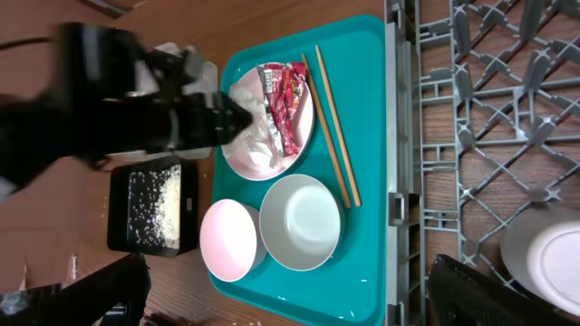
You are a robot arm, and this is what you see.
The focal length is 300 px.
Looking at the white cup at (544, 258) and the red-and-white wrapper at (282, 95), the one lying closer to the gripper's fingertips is the white cup.
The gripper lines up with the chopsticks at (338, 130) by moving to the right.
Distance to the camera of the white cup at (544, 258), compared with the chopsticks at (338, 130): closer.
